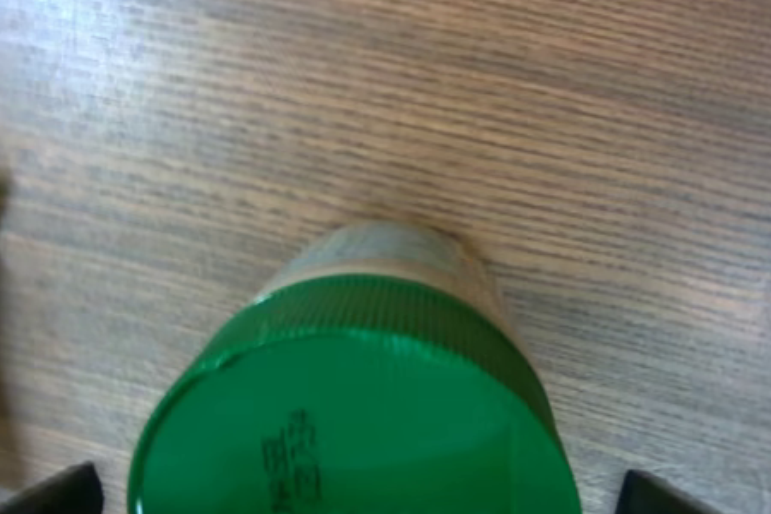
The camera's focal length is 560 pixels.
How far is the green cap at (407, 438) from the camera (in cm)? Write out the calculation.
Physical size ≈ 5.5 cm
Edge pixels: (141, 438), (557, 438)
Size in pixels = 557 - 141 = 416 px
Distance from the camera = focal length * physical size / size in pixels = 560 * 5.5 / 416 = 7.4 cm
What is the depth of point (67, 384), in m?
0.176
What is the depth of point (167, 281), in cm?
16.2
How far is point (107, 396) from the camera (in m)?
0.176
